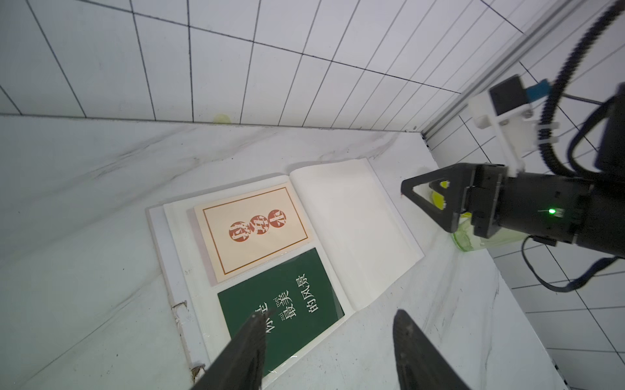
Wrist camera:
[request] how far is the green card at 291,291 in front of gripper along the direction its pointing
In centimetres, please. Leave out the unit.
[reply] 14.9
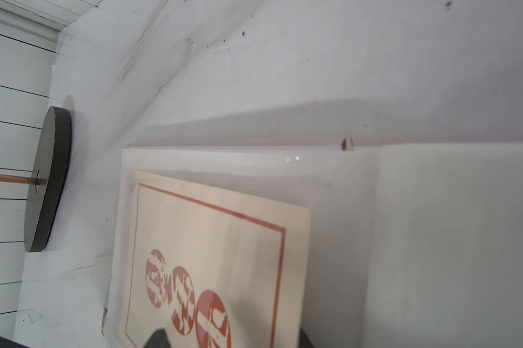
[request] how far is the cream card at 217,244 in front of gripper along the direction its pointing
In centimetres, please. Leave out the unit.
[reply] 3.6
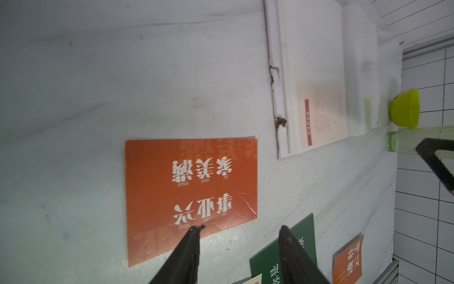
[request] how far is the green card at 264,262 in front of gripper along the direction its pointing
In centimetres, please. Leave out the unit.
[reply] 6.4
